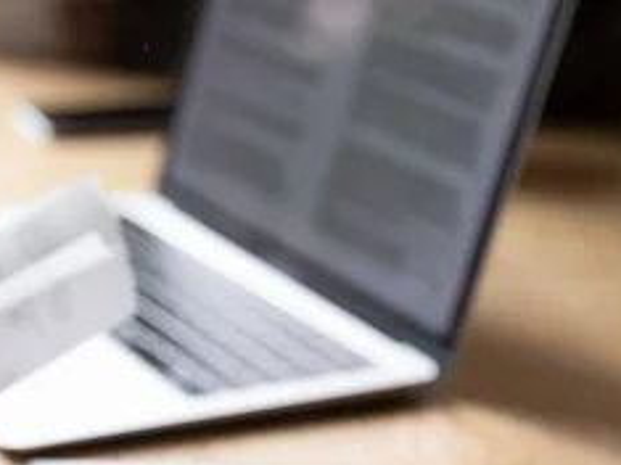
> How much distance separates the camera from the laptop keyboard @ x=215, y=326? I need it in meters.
about 1.194m
